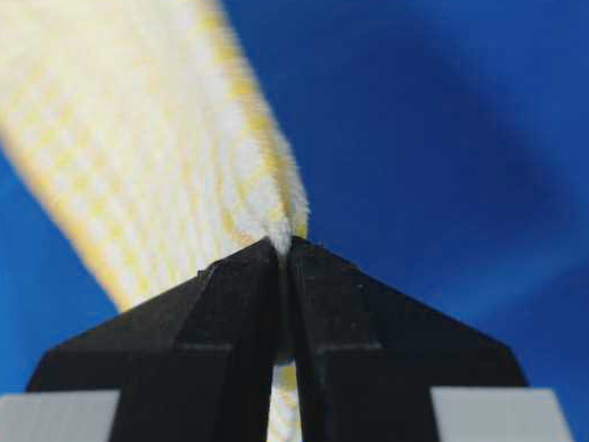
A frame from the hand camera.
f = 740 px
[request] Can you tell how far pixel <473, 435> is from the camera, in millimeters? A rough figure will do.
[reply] Approximately 78 mm
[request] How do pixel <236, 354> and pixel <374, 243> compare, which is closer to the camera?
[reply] Pixel <236, 354>
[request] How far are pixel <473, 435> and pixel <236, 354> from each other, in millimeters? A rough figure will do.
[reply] Approximately 30 mm
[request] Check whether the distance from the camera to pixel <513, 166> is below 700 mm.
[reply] Yep
